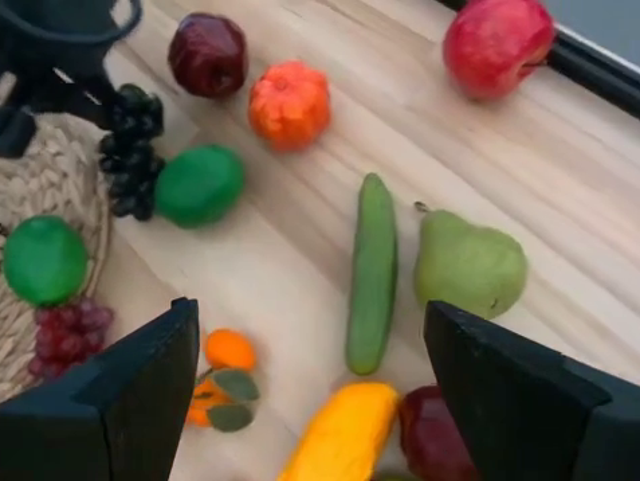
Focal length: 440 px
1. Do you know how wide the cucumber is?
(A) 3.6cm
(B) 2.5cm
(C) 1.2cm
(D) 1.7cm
A
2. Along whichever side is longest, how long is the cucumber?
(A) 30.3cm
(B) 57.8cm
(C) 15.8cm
C
